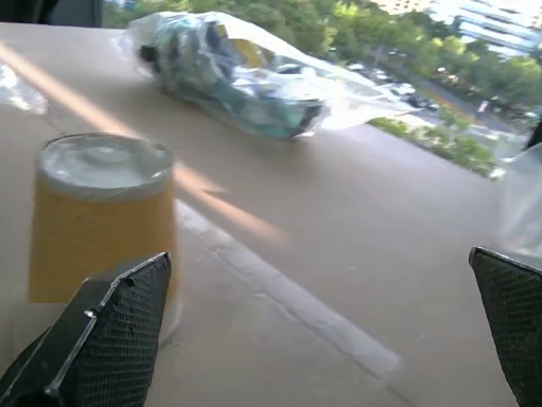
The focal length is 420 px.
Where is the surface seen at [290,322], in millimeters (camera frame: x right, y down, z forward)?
(11, 68, 235)

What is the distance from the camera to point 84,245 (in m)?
0.166

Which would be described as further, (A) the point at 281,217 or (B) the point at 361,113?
(B) the point at 361,113

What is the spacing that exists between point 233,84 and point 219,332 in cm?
31.5

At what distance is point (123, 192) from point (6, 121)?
0.880 feet

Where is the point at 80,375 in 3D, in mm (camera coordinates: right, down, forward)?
(-28, 25, 61)

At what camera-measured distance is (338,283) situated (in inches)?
10.88

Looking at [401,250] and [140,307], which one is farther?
[401,250]

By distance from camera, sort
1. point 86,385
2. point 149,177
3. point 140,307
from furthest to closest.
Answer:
point 149,177, point 140,307, point 86,385

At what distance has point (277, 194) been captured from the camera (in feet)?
1.194

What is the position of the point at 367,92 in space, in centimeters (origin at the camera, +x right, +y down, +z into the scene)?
(11.5, -13.2, 50.3)

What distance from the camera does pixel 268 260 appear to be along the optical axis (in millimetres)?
281

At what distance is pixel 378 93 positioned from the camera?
1.676ft

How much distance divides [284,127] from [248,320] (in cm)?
29.0

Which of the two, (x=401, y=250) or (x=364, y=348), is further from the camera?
(x=401, y=250)

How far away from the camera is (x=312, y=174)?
0.421 meters

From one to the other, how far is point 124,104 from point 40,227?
317 mm

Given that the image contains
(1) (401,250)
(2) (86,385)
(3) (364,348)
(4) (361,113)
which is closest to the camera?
(2) (86,385)

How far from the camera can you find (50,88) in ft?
1.460

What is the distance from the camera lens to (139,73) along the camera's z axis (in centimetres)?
52.4

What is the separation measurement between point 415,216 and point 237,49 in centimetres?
27.4

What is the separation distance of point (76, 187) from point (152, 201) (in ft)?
0.092

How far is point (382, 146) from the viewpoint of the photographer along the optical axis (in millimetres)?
562
